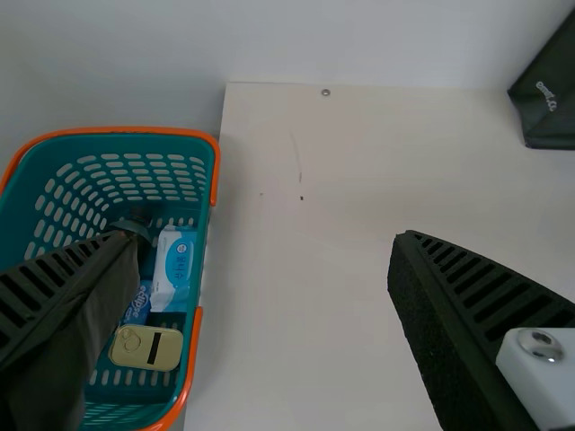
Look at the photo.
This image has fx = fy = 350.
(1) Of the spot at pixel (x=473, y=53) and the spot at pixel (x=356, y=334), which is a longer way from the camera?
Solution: The spot at pixel (x=473, y=53).
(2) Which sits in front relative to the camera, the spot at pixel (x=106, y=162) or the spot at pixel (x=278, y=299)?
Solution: The spot at pixel (x=278, y=299).
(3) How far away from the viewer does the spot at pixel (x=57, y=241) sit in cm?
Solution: 50.5 centimetres.
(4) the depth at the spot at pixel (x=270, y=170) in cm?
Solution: 52.3 centimetres.
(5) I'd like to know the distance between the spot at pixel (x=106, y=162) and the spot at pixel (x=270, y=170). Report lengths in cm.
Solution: 25.6 centimetres.
